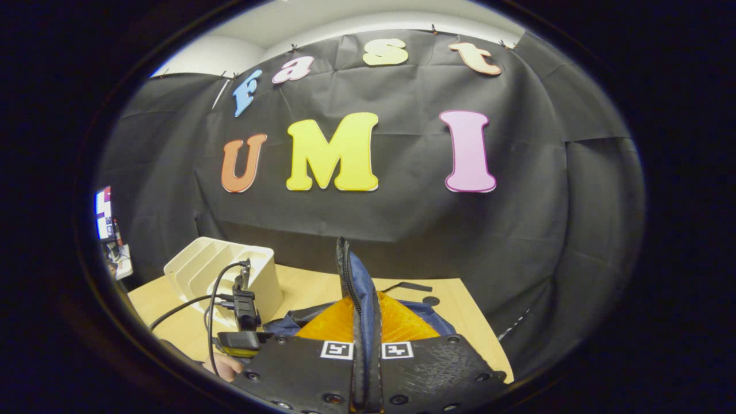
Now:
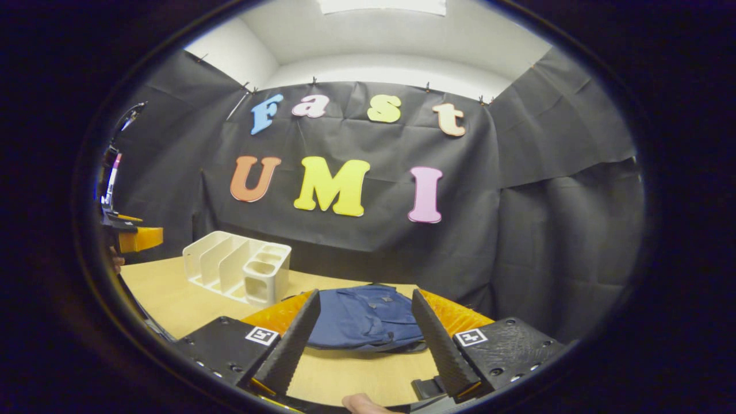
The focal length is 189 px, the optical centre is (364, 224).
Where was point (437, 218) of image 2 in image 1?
[490, 185]
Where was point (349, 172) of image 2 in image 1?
[349, 130]
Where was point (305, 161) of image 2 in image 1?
[291, 128]
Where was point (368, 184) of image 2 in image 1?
[379, 143]
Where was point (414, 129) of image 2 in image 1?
[432, 68]
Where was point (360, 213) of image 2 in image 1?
[373, 185]
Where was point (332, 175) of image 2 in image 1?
[327, 138]
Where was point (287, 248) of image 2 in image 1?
[268, 252]
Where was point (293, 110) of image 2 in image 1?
[274, 79]
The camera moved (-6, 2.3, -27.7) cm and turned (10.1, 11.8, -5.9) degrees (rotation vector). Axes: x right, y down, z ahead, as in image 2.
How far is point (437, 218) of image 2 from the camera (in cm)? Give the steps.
Same point in image 1: (490, 185)
Lens distortion: too large to triangulate
Estimated depth: about 81.2 cm
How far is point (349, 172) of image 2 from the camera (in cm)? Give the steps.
Same point in image 1: (349, 130)
Lens distortion: too large to triangulate
Estimated depth: about 87.8 cm
